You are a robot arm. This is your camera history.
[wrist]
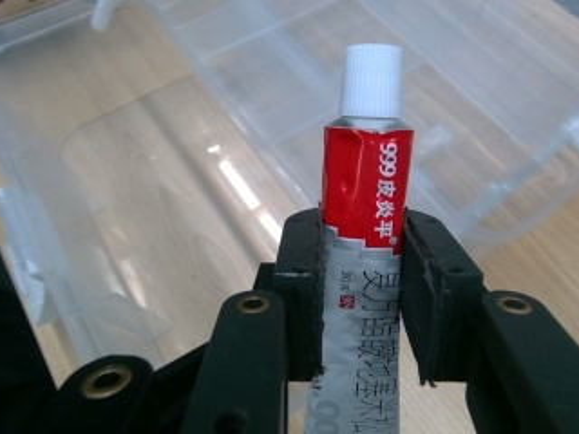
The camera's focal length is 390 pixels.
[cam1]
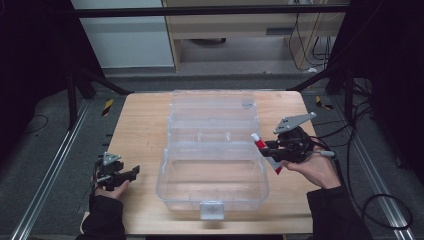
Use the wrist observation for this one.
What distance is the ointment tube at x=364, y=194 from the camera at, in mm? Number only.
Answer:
89
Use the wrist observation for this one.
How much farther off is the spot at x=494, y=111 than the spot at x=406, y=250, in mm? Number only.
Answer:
268
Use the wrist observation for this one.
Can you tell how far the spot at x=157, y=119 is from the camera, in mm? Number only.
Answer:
374
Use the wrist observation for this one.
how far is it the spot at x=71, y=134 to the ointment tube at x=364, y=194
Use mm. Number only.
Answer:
359
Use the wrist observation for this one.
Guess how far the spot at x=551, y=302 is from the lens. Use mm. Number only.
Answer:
282
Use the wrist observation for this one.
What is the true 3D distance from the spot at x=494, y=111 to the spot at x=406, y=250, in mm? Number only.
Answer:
336
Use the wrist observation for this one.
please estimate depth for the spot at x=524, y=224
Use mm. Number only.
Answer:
310
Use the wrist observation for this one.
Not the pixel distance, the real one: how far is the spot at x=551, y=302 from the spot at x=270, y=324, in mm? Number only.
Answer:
300
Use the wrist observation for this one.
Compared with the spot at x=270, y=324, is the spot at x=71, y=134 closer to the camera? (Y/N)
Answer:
N.
